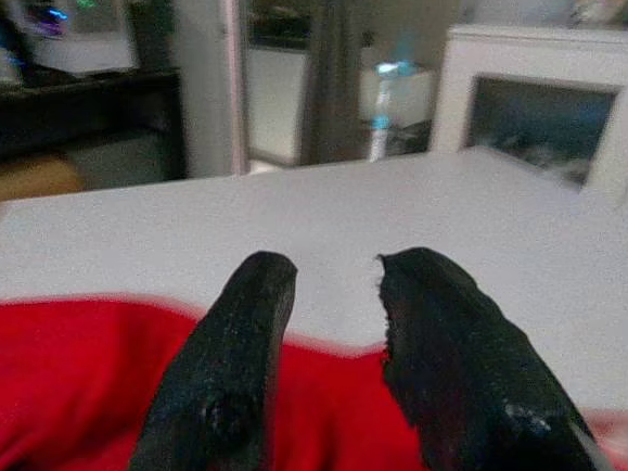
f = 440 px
Is the spot at pixel x=280, y=334 at less than 0.2m from the camera?
Options: No | Yes
Yes
Is the spot at pixel x=21, y=458 further away from the camera than the spot at pixel x=585, y=16?
Options: No | Yes
No
How far is it from the spot at pixel x=325, y=433 over to the spot at pixel x=457, y=34?
Options: 2.66m | 0.84m | 1.49m
0.84m
